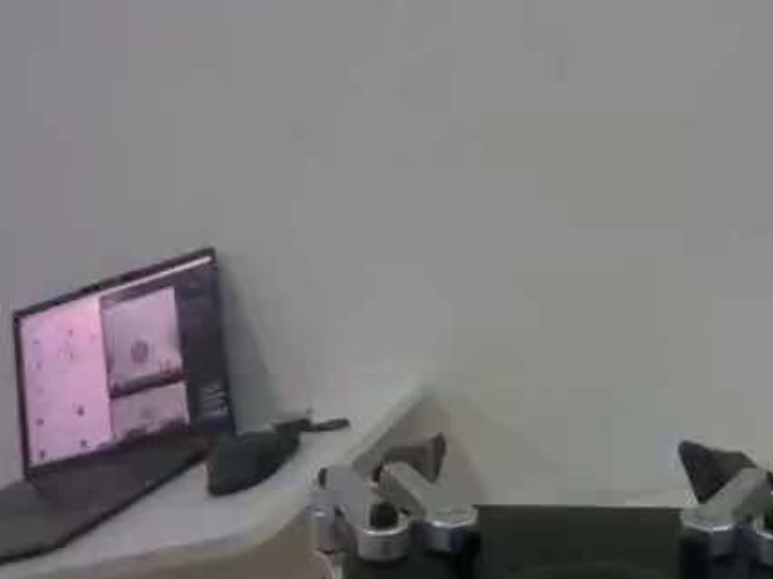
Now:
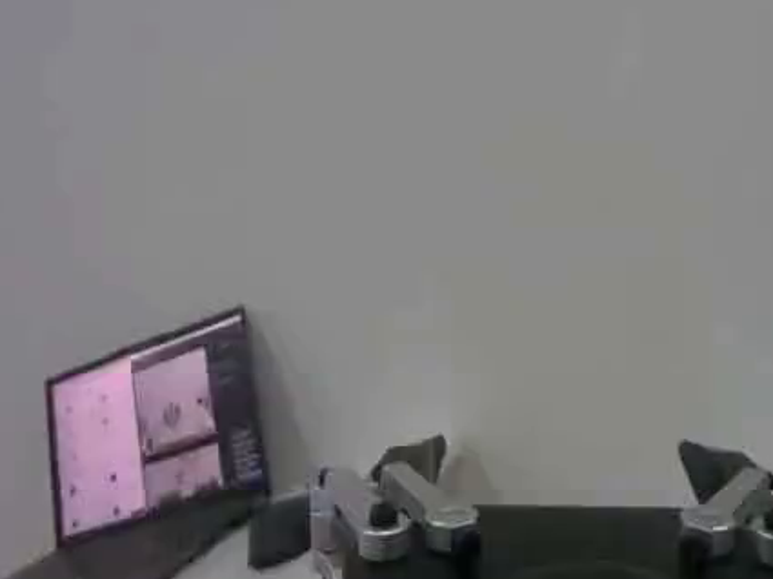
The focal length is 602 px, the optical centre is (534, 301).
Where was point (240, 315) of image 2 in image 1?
[210, 257]
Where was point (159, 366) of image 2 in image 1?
[127, 304]
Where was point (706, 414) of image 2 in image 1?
[661, 372]
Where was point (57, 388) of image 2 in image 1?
[24, 322]
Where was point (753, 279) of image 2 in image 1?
[713, 243]
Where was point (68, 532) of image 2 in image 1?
[35, 462]
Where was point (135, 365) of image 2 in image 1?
[103, 302]
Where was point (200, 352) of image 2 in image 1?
[170, 291]
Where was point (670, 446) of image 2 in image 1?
[624, 402]
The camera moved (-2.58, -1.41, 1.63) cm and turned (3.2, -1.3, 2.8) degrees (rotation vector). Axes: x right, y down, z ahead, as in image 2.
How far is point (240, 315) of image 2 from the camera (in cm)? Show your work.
Same point in image 1: (210, 257)
Lens distortion: small
Corrected for the turn = (210, 257) rotated by (-3.2, 1.3, -2.8) degrees = (227, 306)
Disparity in x = 227 - 240 = -13 px
Pixels from centre = 227 - 534 = -307 px
Depth = (focal length * move right - pixels from centre * move ahead) / disparity = (602 * (-2.58) - (-307) * 1.63) / (-13) = (-1553.16 - (-500.41)) / (-13) = -1052.75 / (-13) = 81.0 cm
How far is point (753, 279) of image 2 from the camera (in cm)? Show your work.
Same point in image 1: (713, 243)
Lens distortion: small
Corrected for the turn = (713, 243) rotated by (-3.2, 1.3, -2.8) degrees = (725, 267)
Disparity in x = 725 - 753 = -28 px
Pixels from centre = 725 - 534 = 191 px
Depth = (focal length * move right - pixels from centre * move ahead) / disparity = (602 * (-2.58) - 191 * 1.63) / (-28) = (-1553.16 - 311.33) / (-28) = -1864.49 / (-28) = 66.6 cm
